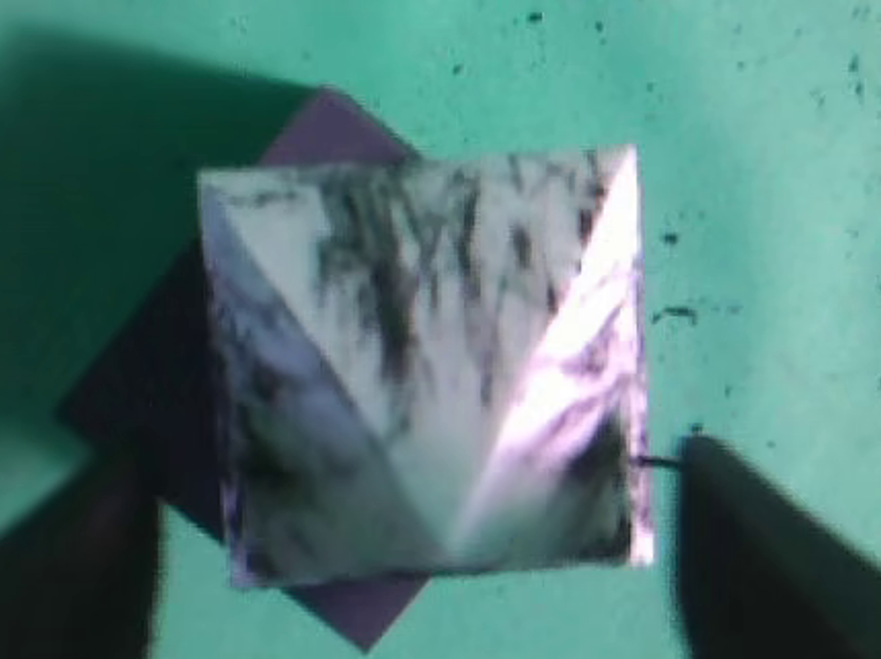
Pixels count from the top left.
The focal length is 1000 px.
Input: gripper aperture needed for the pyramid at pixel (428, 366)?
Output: ~53 millimeters
